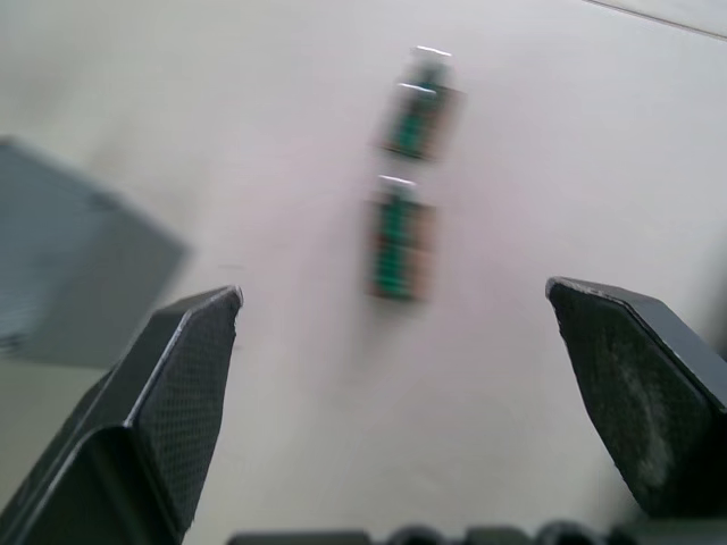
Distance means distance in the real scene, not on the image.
Q1. Point [644, 376] is how far from point [136, 366]? Tell me briefly.
A1. Estimated: 7.7 cm.

Q2. So how far away from us is point [656, 491] in this picture? Tell me briefly.
A2. The camera is 6.7 cm from point [656, 491].

Q3. Given point [423, 56] and point [644, 376], return the one closer to the camera. Tell me briefly.
A3. Point [644, 376], it seems.

Q4. i need the depth for point [136, 366]
Tell me briefly.
A4. Maybe 6.5 cm.

Q5. Judging by depth only, is point [189, 484] nearer to the viewer than point [445, 221]?
A5. Yes.

Q6. What is the distance between the camera and point [392, 338]? Tell me briefly.
A6. Approximately 18.8 cm.

